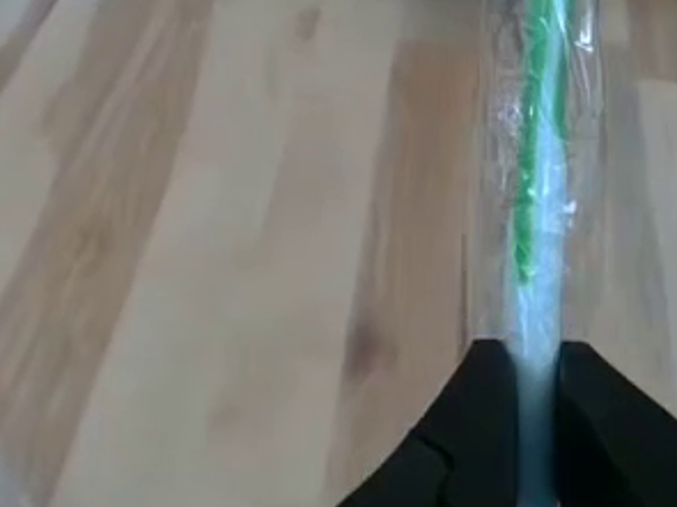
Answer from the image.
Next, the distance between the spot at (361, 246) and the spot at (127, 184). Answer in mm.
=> About 106 mm
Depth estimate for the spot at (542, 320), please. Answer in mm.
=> About 98 mm
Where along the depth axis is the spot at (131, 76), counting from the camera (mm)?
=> About 382 mm
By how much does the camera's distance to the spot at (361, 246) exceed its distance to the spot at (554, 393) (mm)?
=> About 234 mm
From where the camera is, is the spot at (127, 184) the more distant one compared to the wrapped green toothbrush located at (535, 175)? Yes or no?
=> Yes
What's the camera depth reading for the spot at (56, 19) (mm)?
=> About 407 mm
